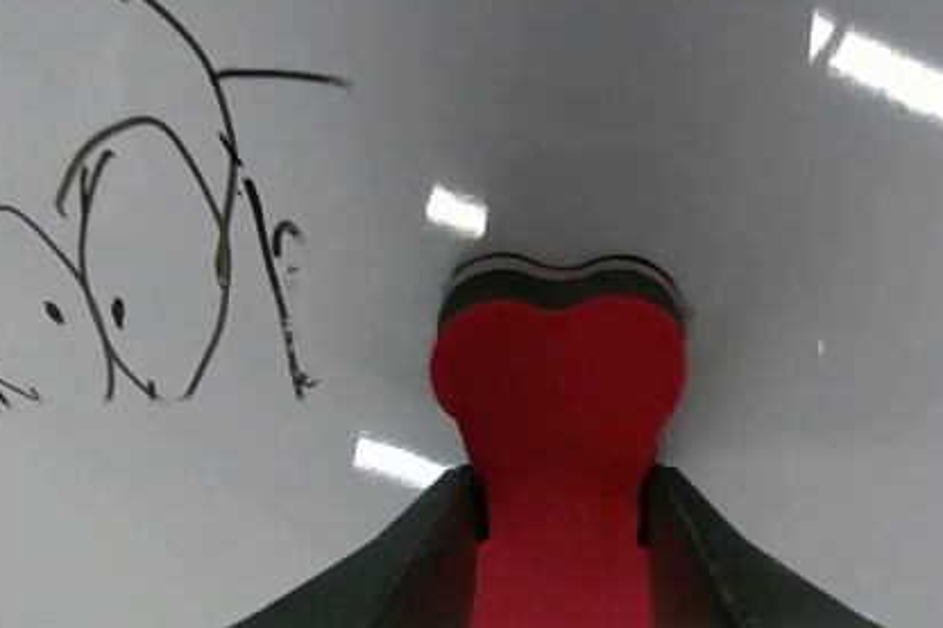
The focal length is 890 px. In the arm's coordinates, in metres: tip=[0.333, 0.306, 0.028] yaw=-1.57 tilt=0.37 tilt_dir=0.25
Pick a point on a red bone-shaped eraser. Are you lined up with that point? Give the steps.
Red bone-shaped eraser: pixel (561, 375)
Going straight down, the gripper lands at: (558, 492)
Offset right in the picture: about 0.000 m
Offset up in the picture: about 0.023 m
Picture right, in the arm's axes = (cos(yaw), sin(yaw)) = (cos(-1.57), sin(-1.57)) = (0.001, -1.000)
Picture up, in the arm's axes = (-sin(yaw), cos(yaw)) = (1.000, 0.001)
Move = offset right * picture right + offset up * picture up = 0.000 * (0.001, -1.000) + 0.023 * (1.000, 0.001) = (0.023, 0.000) m
Goal = tip + move = (0.333, 0.306) + (0.023, 0.000) = (0.356, 0.306) m
Distance to move = sqrt(0.023^2 + 0.000^2) = 0.023 m
Lined up (within 0.02 m)? 0.023 >= 0.02, so no
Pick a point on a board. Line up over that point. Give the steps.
Board: pixel (928, 286)
Going straight down, the gripper lands at: (558, 492)
Offset right in the picture: about 0.057 m
Offset up in the picture: about 0.033 m
Picture right, in the arm's axes = (cos(yaw), sin(yaw)) = (cos(-1.57), sin(-1.57)) = (0.001, -1.000)
Picture up, in the arm's axes = (-sin(yaw), cos(yaw)) = (1.000, 0.001)
Move = offset right * picture right + offset up * picture up = 0.057 * (0.001, -1.000) + 0.033 * (1.000, 0.001) = (0.033, -0.057) m
Goal = tip + move = (0.333, 0.306) + (0.033, -0.057) = (0.366, 0.249) m
Distance to move = sqrt(0.033^2 + (-0.057)^2) = 0.066 m
Lined up already (within 0.02 m)? 0.066 >= 0.02, so no
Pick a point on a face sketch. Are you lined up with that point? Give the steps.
Face sketch: pixel (89, 241)
Going straight down, the gripper lands at: (558, 492)
Offset right in the picture: about -0.083 m
Offset up in the picture: about 0.036 m
Picture right, in the arm's axes = (cos(yaw), sin(yaw)) = (cos(-1.57), sin(-1.57)) = (0.001, -1.000)
Picture up, in the arm's axes = (-sin(yaw), cos(yaw)) = (1.000, 0.001)
Move = offset right * picture right + offset up * picture up = -0.083 * (0.001, -1.000) + 0.036 * (1.000, 0.001) = (0.036, 0.083) m
Goal = tip + move = (0.333, 0.306) + (0.036, 0.083) = (0.369, 0.389) m
Distance to move = sqrt(0.036^2 + 0.083^2) = 0.090 m
Lined up (within 0.02 m)? 0.090 >= 0.02, so no
